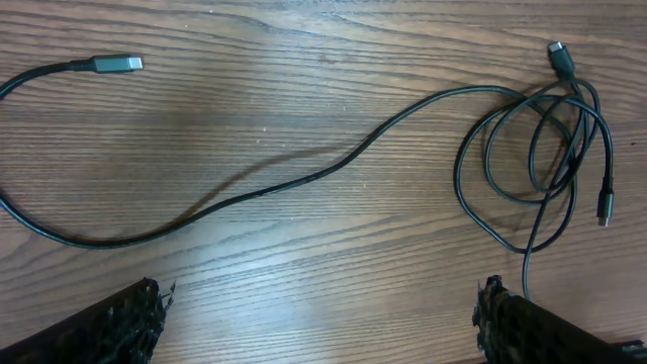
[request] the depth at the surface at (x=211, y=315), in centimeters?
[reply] It's roughly 30.1cm from the lens.
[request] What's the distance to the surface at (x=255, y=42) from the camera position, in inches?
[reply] It's roughly 9.2in from the lens.
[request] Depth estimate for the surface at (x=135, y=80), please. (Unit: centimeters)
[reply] I'd estimate 22.6cm.
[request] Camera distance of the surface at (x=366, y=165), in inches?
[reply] That's 11.1in.
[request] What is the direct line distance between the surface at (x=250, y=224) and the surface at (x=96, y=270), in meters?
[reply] roughly 0.128m
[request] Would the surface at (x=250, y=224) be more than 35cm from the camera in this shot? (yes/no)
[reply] no
